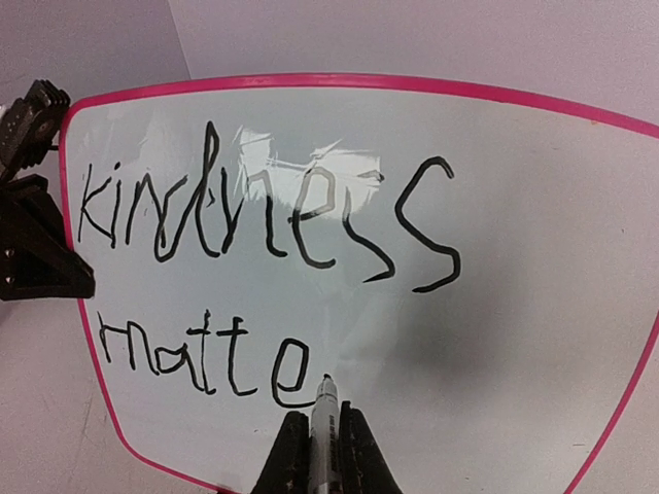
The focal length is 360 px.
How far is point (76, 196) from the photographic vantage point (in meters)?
0.18

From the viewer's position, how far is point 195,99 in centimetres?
14.8

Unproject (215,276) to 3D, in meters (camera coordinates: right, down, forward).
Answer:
(-0.052, 0.014, 0.170)

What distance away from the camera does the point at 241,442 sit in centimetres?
20.2

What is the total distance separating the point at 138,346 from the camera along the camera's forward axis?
0.20 metres

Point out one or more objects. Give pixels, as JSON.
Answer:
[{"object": "black-tipped marker", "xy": [325, 407]}]

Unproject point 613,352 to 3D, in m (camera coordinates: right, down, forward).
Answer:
(0.150, 0.054, 0.134)

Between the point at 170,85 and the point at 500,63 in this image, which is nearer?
the point at 170,85

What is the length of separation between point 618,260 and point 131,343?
275mm

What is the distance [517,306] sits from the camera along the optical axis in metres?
0.14

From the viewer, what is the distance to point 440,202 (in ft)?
0.45

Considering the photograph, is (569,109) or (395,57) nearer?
(569,109)

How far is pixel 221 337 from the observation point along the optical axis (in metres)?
0.18

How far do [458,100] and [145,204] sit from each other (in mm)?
156

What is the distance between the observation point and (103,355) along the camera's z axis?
21.2cm

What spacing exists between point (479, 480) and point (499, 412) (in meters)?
0.06

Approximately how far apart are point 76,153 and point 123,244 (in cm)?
6.4

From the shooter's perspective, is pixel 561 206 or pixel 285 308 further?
pixel 285 308
